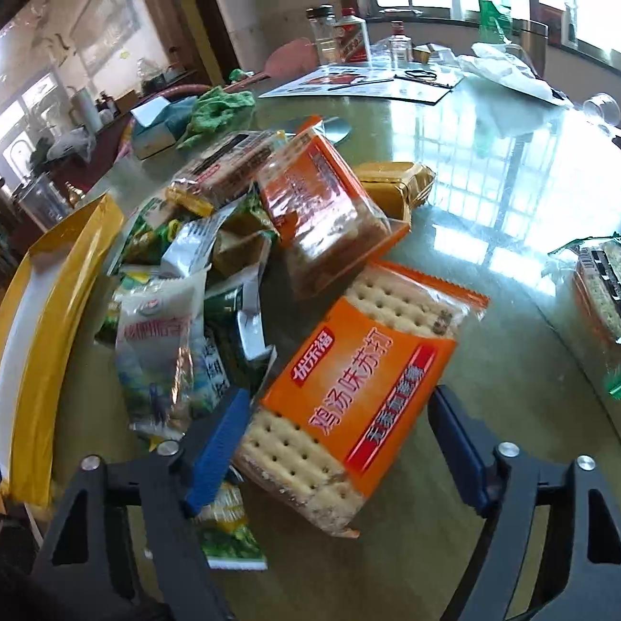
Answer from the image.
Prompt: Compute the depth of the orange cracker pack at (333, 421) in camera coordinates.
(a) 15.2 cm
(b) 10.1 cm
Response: b

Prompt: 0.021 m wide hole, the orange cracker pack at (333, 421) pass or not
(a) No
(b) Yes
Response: a

